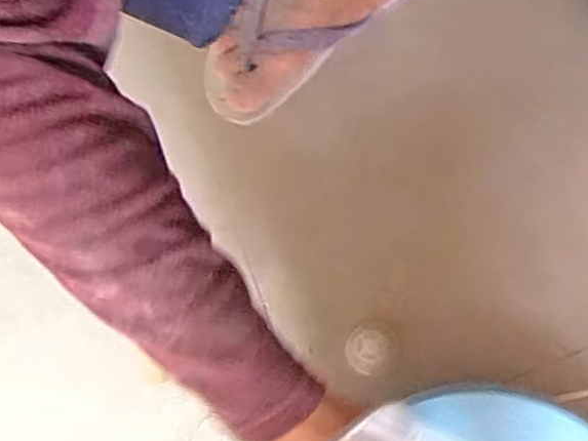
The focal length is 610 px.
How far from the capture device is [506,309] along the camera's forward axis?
0.51m

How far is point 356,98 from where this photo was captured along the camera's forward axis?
60.0 cm

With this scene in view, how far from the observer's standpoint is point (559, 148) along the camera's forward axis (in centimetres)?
54.4

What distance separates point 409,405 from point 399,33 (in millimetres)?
362

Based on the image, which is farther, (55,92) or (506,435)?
(506,435)

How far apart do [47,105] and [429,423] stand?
0.954 feet

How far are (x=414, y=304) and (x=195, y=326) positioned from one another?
0.26 meters

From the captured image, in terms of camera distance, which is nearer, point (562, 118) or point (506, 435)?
point (506, 435)

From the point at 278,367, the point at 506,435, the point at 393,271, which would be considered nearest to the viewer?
the point at 278,367

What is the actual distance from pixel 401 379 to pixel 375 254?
4.66 inches

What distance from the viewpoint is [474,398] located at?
1.356 ft

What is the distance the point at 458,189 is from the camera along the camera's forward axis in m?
0.56

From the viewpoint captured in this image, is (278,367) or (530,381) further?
(530,381)

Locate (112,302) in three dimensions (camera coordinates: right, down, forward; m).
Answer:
(-0.085, 0.042, 0.322)

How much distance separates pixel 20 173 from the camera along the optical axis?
0.990 ft

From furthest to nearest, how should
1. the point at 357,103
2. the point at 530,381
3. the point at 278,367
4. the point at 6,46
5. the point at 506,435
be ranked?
the point at 357,103 → the point at 530,381 → the point at 506,435 → the point at 278,367 → the point at 6,46

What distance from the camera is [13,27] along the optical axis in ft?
0.95

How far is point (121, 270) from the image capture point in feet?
1.03

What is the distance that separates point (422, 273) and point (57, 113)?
0.33 m

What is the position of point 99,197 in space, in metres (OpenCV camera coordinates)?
(-0.085, -0.008, 0.311)

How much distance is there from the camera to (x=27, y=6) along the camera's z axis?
28.9 cm

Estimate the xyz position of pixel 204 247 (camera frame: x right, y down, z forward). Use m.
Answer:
(-0.043, 0.016, 0.334)

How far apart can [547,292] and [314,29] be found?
314mm
